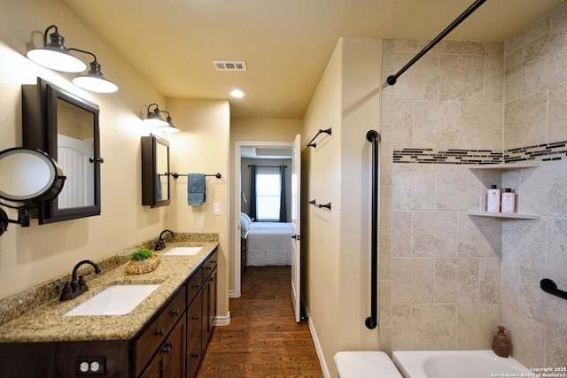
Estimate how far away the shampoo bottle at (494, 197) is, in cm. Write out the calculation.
Opposite edges: (493, 184), (492, 212)
Real span ≈ 18.0 cm
Span in pixels = √((493 − 492)² + (212 − 184)²) = 28 px
Focal length ≈ 240 px
Depth = focal length × real span ÷ span in pixels = 240 × 18.0 ÷ 28 = 154.3 cm
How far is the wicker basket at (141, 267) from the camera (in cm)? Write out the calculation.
Opposite edges: (124, 270), (160, 260)
Real span ≈ 25.5 cm
Span in pixels = √((160 − 124)² + (270 − 260)²) = 37 px
Depth = focal length × real span ÷ span in pixels = 240 × 25.5 ÷ 37 = 165.4 cm
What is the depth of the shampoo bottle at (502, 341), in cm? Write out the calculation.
Opposite edges: (503, 326), (500, 357)
Real span ≈ 19.6 cm
Span in pixels = √((503 − 500)² + (357 − 326)²) = 31 px
Depth = focal length × real span ÷ span in pixels = 240 × 19.6 ÷ 31 = 151.7 cm
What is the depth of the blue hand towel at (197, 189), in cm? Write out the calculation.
Opposite edges: (196, 173), (196, 205)
Real span ≈ 35.6 cm
Span in pixels = 205 − 173 = 32 px
Depth = focal length × real span ÷ span in pixels = 240 × 35.6 ÷ 32 = 267.0 cm
